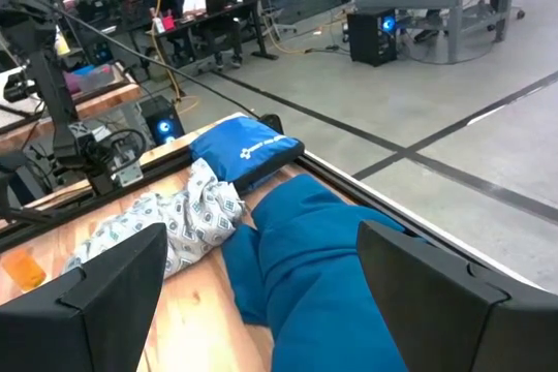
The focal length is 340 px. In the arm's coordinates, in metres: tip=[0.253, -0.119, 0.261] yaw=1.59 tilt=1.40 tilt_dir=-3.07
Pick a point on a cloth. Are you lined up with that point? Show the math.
Cloth: pixel (298, 282)
Spot straight below the gripper: below the image
Offset right in the image ≈ -0.008 m
Offset up in the image ≈ 0.160 m
Image right, in the arm's axes = (cos(yaw), sin(yaw)) = (cos(1.59), sin(1.59)) = (-0.019, 1.000)
Image up, in the arm's axes = (-sin(yaw), cos(yaw)) = (-1.000, -0.019)
Move = offset right × image right + offset up × image up = -0.008 × (-0.019, 1.000) + 0.160 × (-1.000, -0.019) = (-0.160, -0.011) m
Goal = tip + move = (0.253, -0.119) + (-0.160, -0.011) = (0.093, -0.130) m
Distance to move = √((-0.160)² + (-0.011)²) = 0.160 m
Lined up (within 0.02 m)? 0.160 ≥ 0.02, so no
